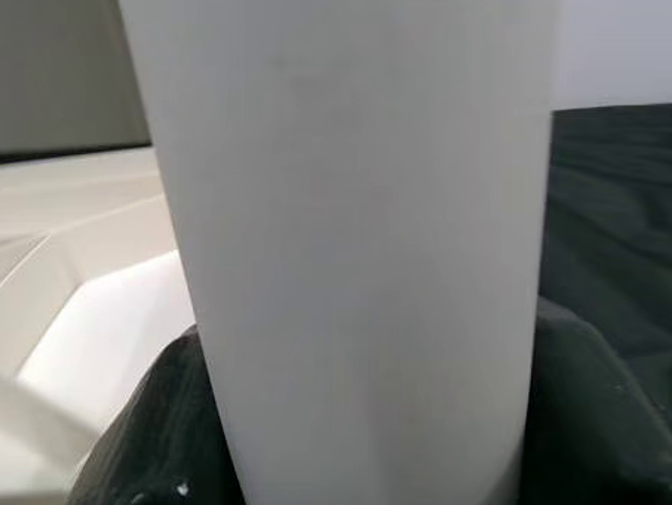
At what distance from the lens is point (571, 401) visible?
0.205 feet

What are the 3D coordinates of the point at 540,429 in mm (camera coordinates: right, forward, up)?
(22, 65, -19)

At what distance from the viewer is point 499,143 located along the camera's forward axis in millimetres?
54

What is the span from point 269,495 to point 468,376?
0.085 feet

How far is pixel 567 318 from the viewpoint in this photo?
0.240 feet

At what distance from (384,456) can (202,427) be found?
20 mm

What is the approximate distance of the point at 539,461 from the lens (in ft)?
0.211

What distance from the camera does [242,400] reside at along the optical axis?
6.0cm

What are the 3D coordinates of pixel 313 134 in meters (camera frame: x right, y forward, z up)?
(-0.002, 0.052, 0.010)

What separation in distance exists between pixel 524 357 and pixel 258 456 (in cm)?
2.9

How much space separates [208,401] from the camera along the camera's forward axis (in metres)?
0.066

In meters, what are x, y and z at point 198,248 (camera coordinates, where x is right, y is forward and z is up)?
(-0.013, 0.057, 0.000)

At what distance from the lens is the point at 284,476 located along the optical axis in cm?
6.1

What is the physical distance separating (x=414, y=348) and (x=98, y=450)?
37mm

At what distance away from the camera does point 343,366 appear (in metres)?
0.055

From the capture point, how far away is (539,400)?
6.5 cm

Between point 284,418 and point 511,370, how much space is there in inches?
0.89
